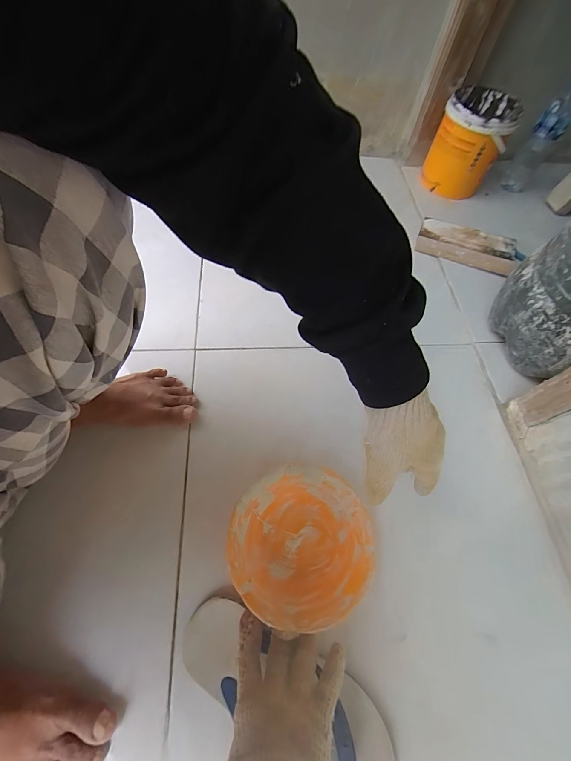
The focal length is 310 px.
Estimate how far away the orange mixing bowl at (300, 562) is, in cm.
38.0
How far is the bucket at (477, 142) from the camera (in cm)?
71.2
